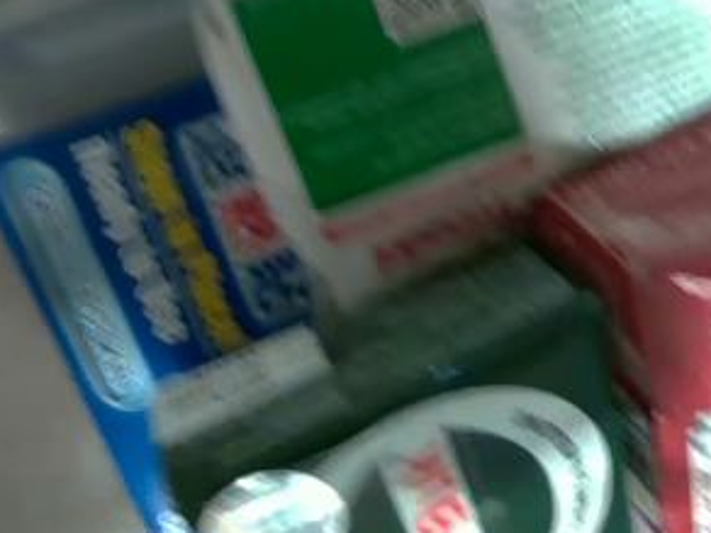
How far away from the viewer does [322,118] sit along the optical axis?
11.5 centimetres

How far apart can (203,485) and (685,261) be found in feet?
0.229

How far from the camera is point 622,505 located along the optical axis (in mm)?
125

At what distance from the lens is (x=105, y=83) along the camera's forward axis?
0.563ft

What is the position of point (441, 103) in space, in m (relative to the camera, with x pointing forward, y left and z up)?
(0.116, -0.013, 0.024)

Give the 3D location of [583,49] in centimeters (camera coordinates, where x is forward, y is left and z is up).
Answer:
(11.7, -3.4, 3.3)

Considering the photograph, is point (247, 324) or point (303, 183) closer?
point (303, 183)

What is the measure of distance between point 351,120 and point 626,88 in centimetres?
4.2

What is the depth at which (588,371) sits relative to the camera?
0.110 metres

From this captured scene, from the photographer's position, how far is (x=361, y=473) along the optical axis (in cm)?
10.5

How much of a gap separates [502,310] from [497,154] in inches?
0.93

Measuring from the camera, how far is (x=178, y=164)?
0.142m

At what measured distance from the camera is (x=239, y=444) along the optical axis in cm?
10.5

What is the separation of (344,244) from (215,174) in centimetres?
3.6

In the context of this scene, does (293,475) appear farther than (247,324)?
No

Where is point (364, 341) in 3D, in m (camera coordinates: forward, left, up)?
(0.113, -0.002, -0.011)

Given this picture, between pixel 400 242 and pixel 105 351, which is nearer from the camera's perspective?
pixel 400 242

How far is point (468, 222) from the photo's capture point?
0.386 feet

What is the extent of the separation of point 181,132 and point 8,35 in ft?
0.175

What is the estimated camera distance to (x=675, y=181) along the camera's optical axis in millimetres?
113

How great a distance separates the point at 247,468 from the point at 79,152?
67 millimetres
